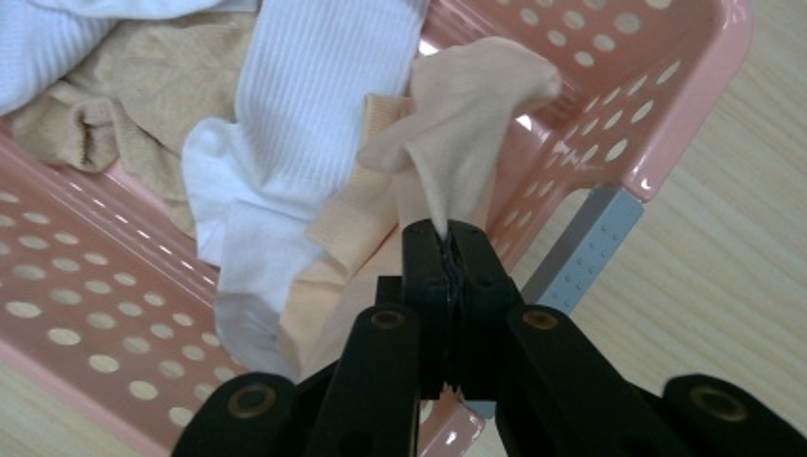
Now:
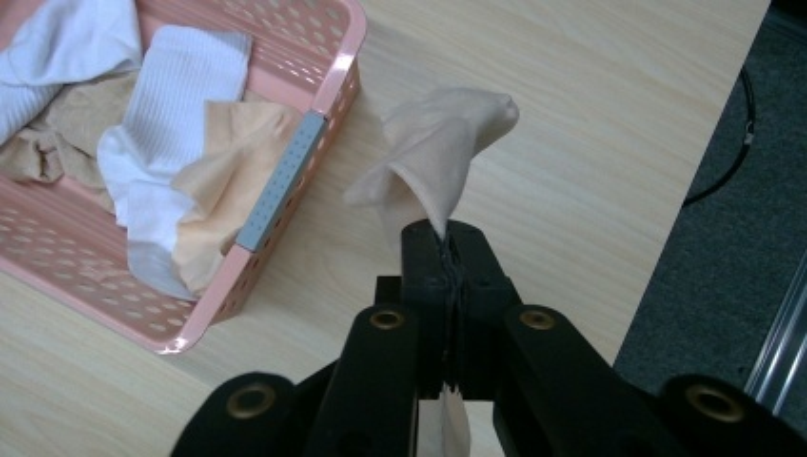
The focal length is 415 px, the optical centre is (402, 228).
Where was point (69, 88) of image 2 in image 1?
[134, 25]
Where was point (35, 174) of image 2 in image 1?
[75, 159]
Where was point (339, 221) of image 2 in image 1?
hidden
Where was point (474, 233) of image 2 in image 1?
on the gripper
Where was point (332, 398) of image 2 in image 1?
on the gripper
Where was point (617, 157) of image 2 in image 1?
out of view
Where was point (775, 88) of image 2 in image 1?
out of view
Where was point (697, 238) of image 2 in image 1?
hidden
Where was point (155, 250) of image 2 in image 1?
[253, 305]
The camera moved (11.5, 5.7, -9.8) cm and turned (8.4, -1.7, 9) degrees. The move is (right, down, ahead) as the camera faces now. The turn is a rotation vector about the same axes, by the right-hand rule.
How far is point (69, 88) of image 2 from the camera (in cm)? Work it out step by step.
Same point in image 1: (134, 25)
Lens distortion: small
Without the rotation = (134, 25) rotated by (-8.4, 1.7, -9) degrees = (142, 138)
Disparity in x = 142 - 69 = 73 px
Pixels from centre = 142 - 402 = -260 px
Depth = (focal length * move right - pixels from centre * move ahead) / disparity = (415 * 11.5 - (-260) * (-9.8)) / 73 = (4772.5 - 2548) / 73 = 2224.5 / 73 = 30.5 cm
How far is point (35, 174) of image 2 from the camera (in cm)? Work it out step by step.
Same point in image 1: (75, 159)
Lens distortion: small
Without the rotation = (75, 159) rotated by (-8.4, 1.7, -9) degrees = (94, 270)
Disparity in y = 270 - 174 = 96 px
Pixels from centre = 270 - 228 = 42 px
Depth = (focal length * move down - pixels from centre * move ahead) / disparity = (415 * 5.7 - 42 * (-9.8)) / 96 = (2365.5 - (-411.6)) / 96 = 2777.1 / 96 = 28.9 cm
